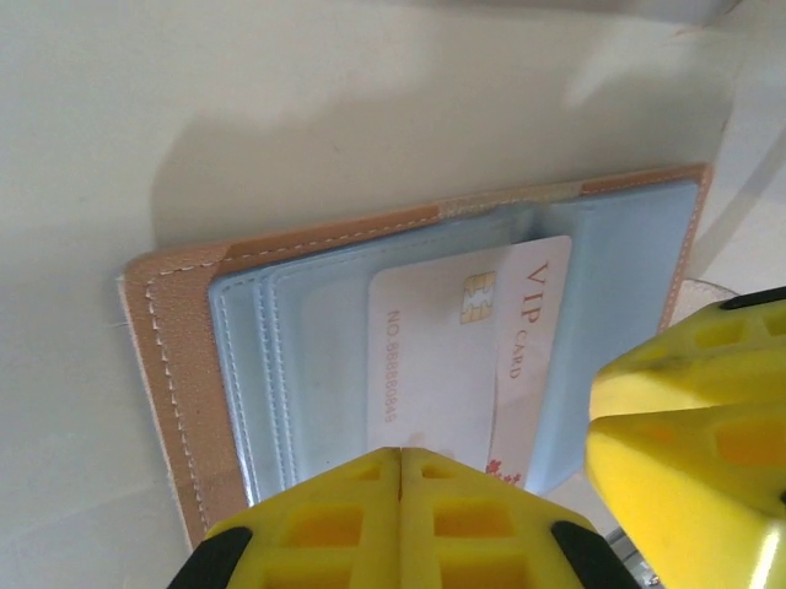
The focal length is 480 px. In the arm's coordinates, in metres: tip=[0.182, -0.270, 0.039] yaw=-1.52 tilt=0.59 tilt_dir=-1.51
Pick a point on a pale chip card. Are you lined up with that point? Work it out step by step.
Pale chip card: at (425, 368)
Where the gripper would land: (369, 436)
Offset right in the image ≈ 0.015 m
Offset up in the image ≈ 0.012 m
Image right, in the arm's axes = (cos(yaw), sin(yaw)) = (cos(-1.52), sin(-1.52)) = (0.051, -0.999)
Image up, in the arm's axes = (-sin(yaw), cos(yaw)) = (0.999, 0.051)
Move = offset right · image right + offset up · image up = 0.015 · (0.051, -0.999) + 0.012 · (0.999, 0.051) = (0.013, -0.014) m
New position = tip + move = (0.182, -0.270) + (0.013, -0.014) = (0.195, -0.284) m
Distance to move = √(0.013² + (-0.014)²) = 0.019 m
Lined up (within 0.02 m)? 0.019 < 0.02, so yes
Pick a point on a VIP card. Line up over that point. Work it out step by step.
VIP card: at (529, 319)
Where the gripper would land: (369, 436)
Offset right in the image ≈ 0.046 m
Offset up in the image ≈ 0.015 m
Image right, in the arm's axes = (cos(yaw), sin(yaw)) = (cos(-1.52), sin(-1.52)) = (0.051, -0.999)
Image up, in the arm's axes = (-sin(yaw), cos(yaw)) = (0.999, 0.051)
Move = offset right · image right + offset up · image up = 0.046 · (0.051, -0.999) + 0.015 · (0.999, 0.051) = (0.017, -0.045) m
New position = tip + move = (0.182, -0.270) + (0.017, -0.045) = (0.199, -0.315) m
Distance to move = √(0.017² + (-0.045)²) = 0.048 m
Lined up already (within 0.02 m)? 0.048 ≥ 0.02, so no
